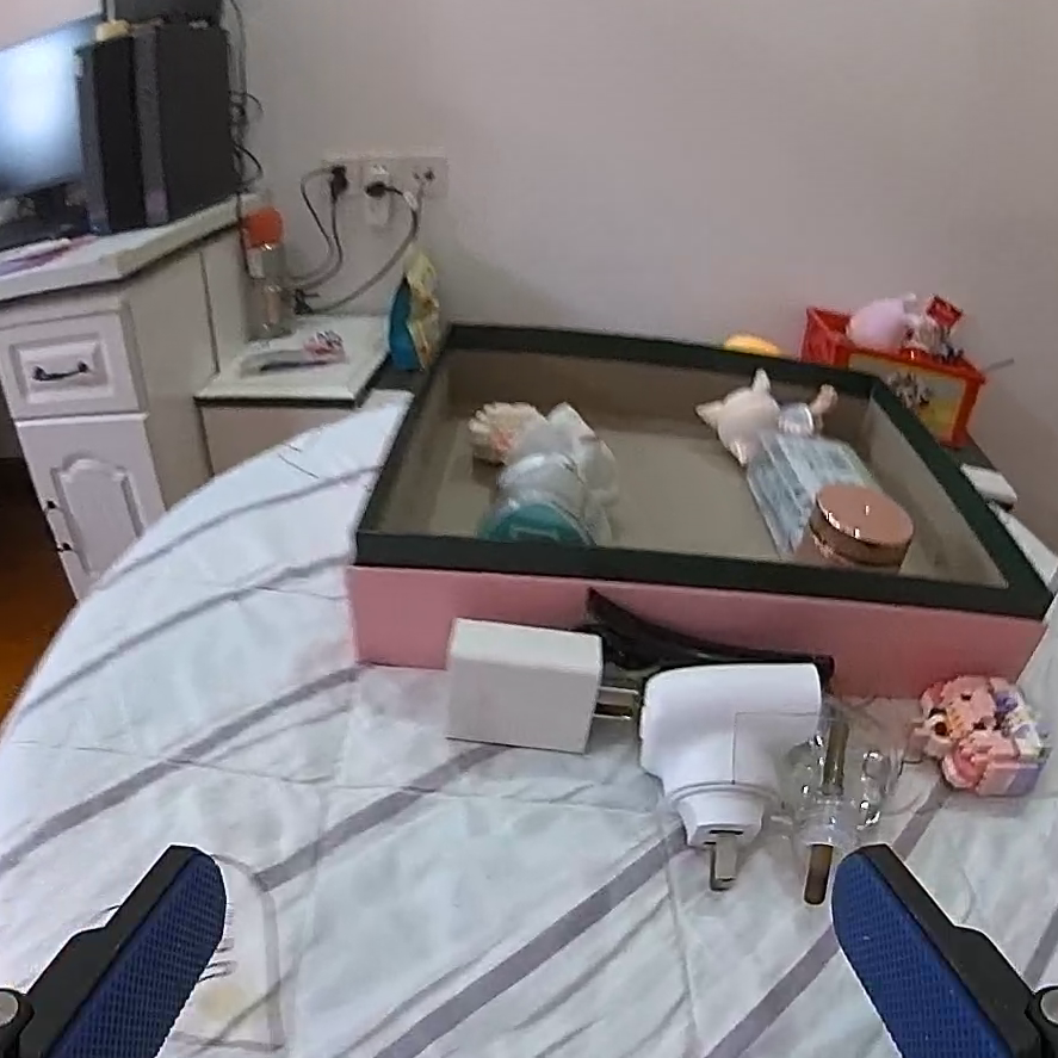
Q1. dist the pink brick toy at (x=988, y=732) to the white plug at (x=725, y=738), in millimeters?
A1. 117 mm

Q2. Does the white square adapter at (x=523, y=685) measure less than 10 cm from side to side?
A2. yes

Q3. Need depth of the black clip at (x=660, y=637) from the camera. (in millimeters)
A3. 253 mm

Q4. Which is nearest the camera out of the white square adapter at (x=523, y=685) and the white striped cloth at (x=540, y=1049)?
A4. the white striped cloth

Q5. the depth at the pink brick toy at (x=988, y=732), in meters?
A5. 0.24 m

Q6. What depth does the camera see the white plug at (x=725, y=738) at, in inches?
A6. 8 in

